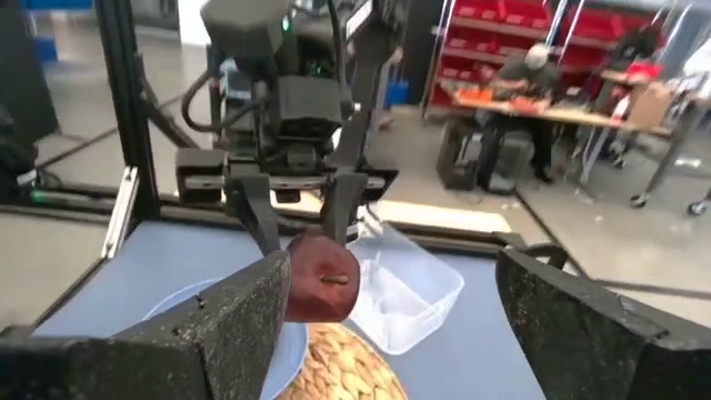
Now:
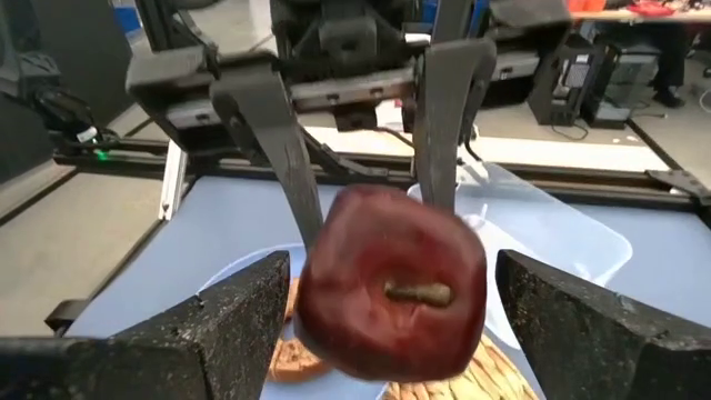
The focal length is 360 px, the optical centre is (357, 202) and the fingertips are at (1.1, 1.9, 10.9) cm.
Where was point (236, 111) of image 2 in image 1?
[238, 188]
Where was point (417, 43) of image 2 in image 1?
[332, 167]
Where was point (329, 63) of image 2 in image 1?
[286, 169]
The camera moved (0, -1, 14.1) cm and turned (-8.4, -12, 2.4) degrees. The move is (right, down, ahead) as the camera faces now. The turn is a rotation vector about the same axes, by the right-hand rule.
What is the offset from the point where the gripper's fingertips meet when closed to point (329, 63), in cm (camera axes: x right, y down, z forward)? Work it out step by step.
Match in image 1: (286, 169)
Lens distortion: small
With the camera's turn undone = (286, 169) rotated by (8.4, 12, -2.4) degrees = (359, 117)
Parallax in y = 117 - 63 = 54 px
Pixels from centre = 117 - 202 = -85 px
Depth = (focal length * move down - pixels from centre * move ahead) / parallax = (360 * (-1) - (-85) * 14.1) / 54 = (-360 - (-1198.5)) / 54 = 838.5 / 54 = 15.5 cm
Right of the camera = (x - centre x) * depth / focal length = (329 - 357) * 15.5 / 360 = -1.2 cm
Down from the camera = (y - centre y) * depth / focal length = (63 - 202) * 15.5 / 360 = -6.0 cm
From the fingertips = (right, down, depth) - fingertips = (-1.2, -6.0, 15.5) - (1.1, 1.9, 10.9) = (-2.3, -7.9, 4.6) cm
Between the fingers? no
